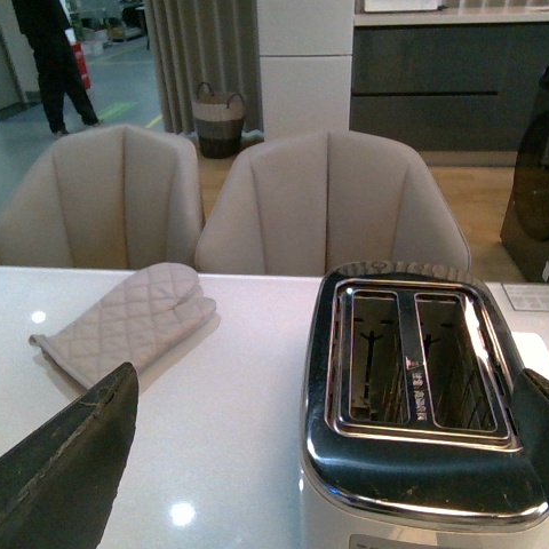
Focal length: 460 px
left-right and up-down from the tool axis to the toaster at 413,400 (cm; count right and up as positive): +7, -15
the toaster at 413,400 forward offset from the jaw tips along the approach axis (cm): 14
